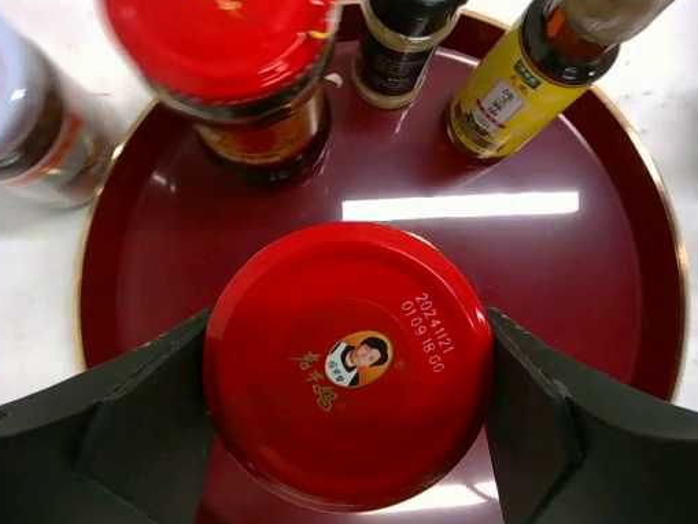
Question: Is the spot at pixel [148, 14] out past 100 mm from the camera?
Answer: Yes.

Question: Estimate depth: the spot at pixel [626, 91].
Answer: Around 29.8 cm.

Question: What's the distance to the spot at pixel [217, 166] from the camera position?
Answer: Around 27.8 cm.

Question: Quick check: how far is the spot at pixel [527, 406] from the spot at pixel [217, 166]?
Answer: Around 21.9 cm.

